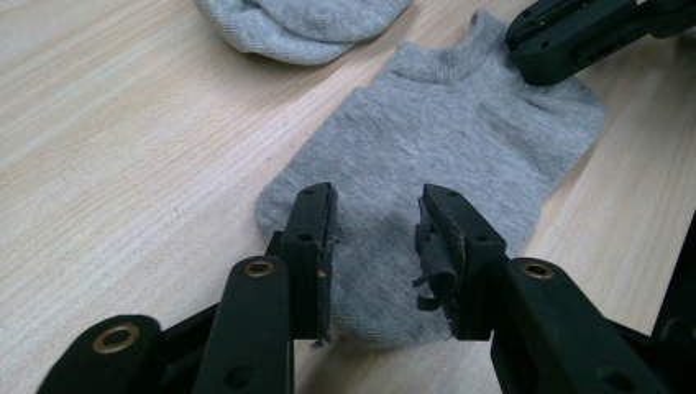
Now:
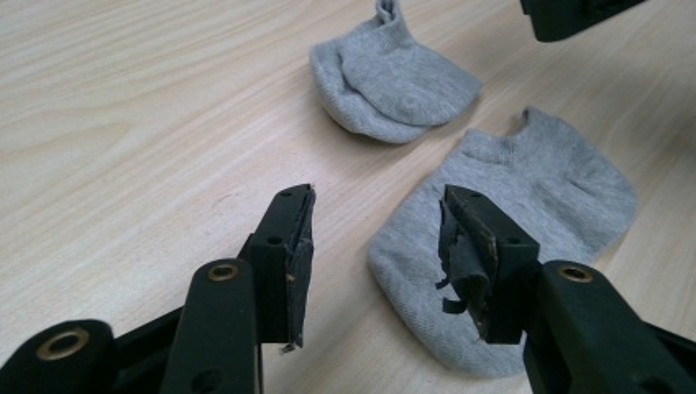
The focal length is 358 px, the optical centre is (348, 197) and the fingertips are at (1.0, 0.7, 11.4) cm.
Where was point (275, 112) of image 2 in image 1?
[154, 38]
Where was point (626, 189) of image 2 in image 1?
[591, 101]
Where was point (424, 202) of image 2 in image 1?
[336, 135]
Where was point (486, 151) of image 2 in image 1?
[421, 68]
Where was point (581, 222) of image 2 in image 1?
[535, 146]
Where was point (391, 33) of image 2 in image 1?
out of view
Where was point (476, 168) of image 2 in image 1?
[409, 89]
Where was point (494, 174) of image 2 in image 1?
[431, 96]
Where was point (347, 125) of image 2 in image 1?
[244, 48]
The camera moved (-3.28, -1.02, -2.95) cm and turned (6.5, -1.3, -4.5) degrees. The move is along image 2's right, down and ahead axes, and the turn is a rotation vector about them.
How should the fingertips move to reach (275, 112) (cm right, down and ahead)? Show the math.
In image 1: (154, 38)
Lens distortion: small
With the camera's turn undone = (154, 38) rotated by (-6.5, 1.3, 4.5) degrees = (183, 73)
Disparity in x = 183 - 275 = -92 px
Pixels from centre = 183 - 348 = -165 px
Depth = (focal length * move right - pixels from centre * move ahead) / disparity = (358 * (-3.28) - (-165) * (-2.95)) / (-92) = (-1174.24 - 486.75) / (-92) = -1660.99 / (-92) = 18.1 cm
Right of the camera = (x - centre x) * depth / focal length = (275 - 348) * 18.1 / 358 = -3.7 cm
Down from the camera = (y - centre y) * depth / focal length = (112 - 197) * 18.1 / 358 = -4.3 cm
Offset = (right, down, depth) - fingertips = (-3.7, -4.3, 18.1) - (1.0, 0.7, 11.4) = (-4.7, -5.0, 6.7) cm
Would closing now pinch that exact spot? no
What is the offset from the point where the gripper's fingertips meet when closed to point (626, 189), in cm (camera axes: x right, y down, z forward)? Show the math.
In image 1: (591, 101)
Lens distortion: small
With the camera's turn undone = (591, 101) rotated by (-6.5, 1.3, 4.5) degrees = (603, 162)
Disparity in y = 162 - 189 = -27 px
Pixels from centre = 162 - 197 = -35 px
Depth = (focal length * move down - pixels from centre * move ahead) / disparity = (358 * (-1.02) - (-35) * (-2.95)) / (-27) = (-365.16 - 103.25) / (-27) = -468.41 / (-27) = 17.3 cm
Right of the camera: about 13.6 cm
Down from the camera: about -0.4 cm
Offset = (right, down, depth) - fingertips = (13.6, -0.4, 17.3) - (1.0, 0.7, 11.4) = (12.6, -1.1, 5.9) cm
Would closing now pinch that exact spot? no
